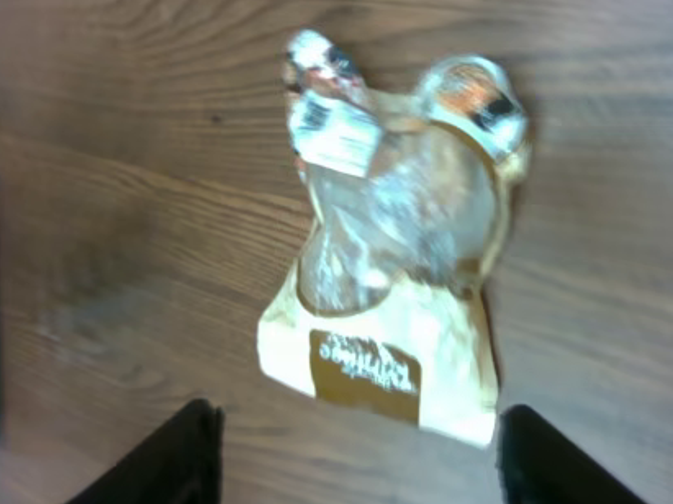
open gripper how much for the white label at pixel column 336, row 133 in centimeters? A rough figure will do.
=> 3 centimeters
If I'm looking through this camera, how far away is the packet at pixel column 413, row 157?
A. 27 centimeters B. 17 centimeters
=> A
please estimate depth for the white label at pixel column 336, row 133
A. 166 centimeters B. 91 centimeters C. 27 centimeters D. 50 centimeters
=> C
